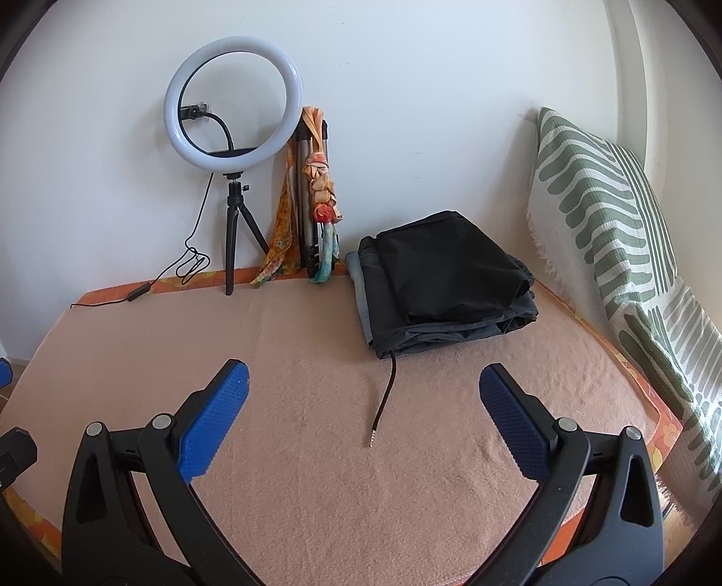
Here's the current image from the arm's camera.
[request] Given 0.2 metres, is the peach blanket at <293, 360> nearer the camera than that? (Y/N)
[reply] N.
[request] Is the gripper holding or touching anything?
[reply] No, its jaws are open and nothing is between them.
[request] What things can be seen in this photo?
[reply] There is a ring light on a tripod, a folded tripod with a colourful scarf, a folded dark garment with a cord, a peach blanket, and a green and white striped fabric item.
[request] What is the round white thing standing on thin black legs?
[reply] A ring light
